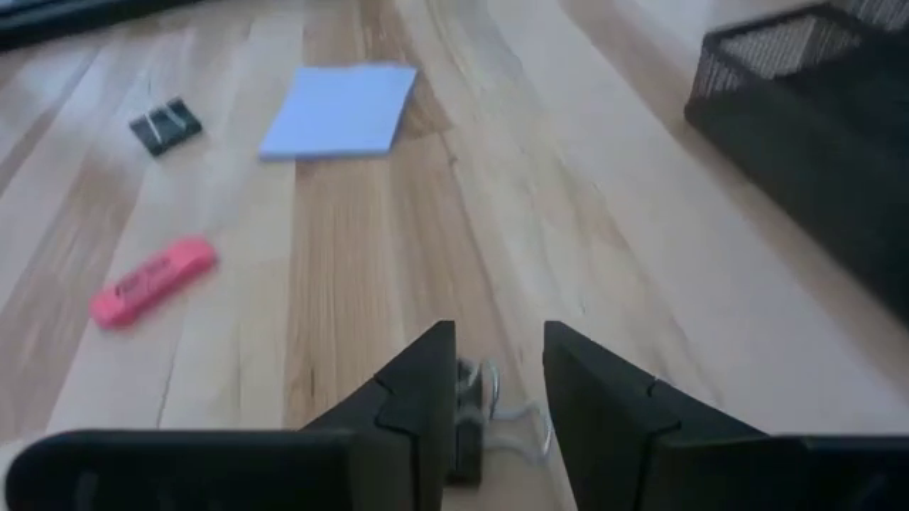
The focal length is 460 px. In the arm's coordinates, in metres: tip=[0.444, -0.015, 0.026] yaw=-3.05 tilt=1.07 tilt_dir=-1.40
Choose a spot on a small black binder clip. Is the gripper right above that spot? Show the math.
Small black binder clip: at (476, 412)
Going straight down, the gripper lands at: (510, 404)
Gap right in the picture ~ -0.010 m
Gap up in the picture ~ -0.004 m
Picture right, in the arm's axes = (cos(yaw), sin(yaw)) = (cos(-3.05), sin(-3.05)) = (-0.996, -0.091)
Picture up, in the arm's axes = (-sin(yaw), cos(yaw)) = (0.091, -0.996)
Move = gap right * picture right + gap up * picture up = -0.010 * (-0.996, -0.091) + (-0.004) * (0.091, -0.996) = (0.010, 0.005) m
New position = tip + move = (0.444, -0.015) + (0.010, 0.005) = (0.454, -0.010) m
Distance to move = sqrt(0.010**2 + 0.005**2) = 0.011 m
Lined up (within 0.02 m)? 0.011 < 0.02, so yes
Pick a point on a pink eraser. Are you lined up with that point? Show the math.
Pink eraser: at (151, 278)
Going straight down, the gripper lands at: (510, 404)
Gap right in the picture ~ -0.144 m
Gap up in the picture ~ 0.058 m
Picture right, in the arm's axes = (cos(yaw), sin(yaw)) = (cos(-3.05), sin(-3.05)) = (-0.996, -0.091)
Picture up, in the arm's axes = (-sin(yaw), cos(yaw)) = (0.091, -0.996)
Move = gap right * picture right + gap up * picture up = -0.144 * (-0.996, -0.091) + 0.058 * (0.091, -0.996) = (0.149, -0.045) m
New position = tip + move = (0.444, -0.015) + (0.149, -0.045) = (0.593, -0.060) m
Distance to move = sqrt(0.149**2 + (-0.045)**2) = 0.156 m
Lined up (within 0.02 m)? 0.156 >= 0.02, so no
